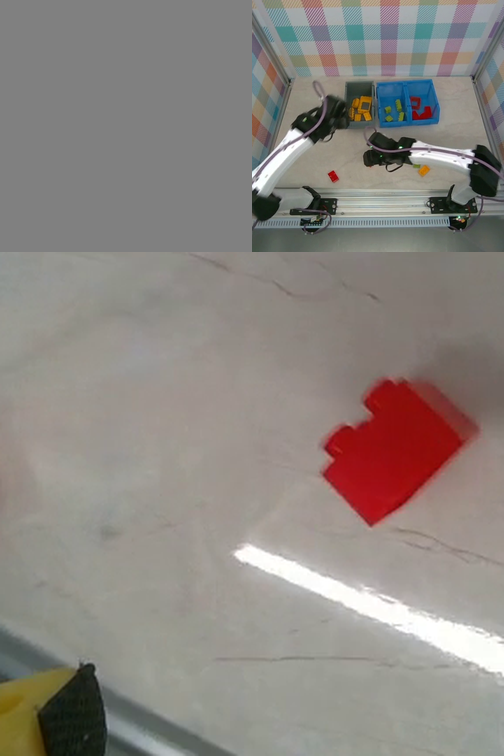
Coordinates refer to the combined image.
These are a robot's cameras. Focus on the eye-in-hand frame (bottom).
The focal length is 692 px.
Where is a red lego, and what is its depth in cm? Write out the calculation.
Position in the image: (396, 445)
Edges: (367, 419), (428, 482)
Size in pixels = √((428 − 367)² + (482 − 419)²) = 88 px
Real size ≈ 2.1 cm
Depth = focal length × real size ÷ size in pixels = 692 × 2.1 ÷ 88 = 16.5 cm
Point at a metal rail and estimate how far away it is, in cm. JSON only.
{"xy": [146, 753], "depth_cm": 24.0}
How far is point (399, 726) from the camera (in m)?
0.204
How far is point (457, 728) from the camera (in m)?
0.198
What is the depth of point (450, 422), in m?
0.162
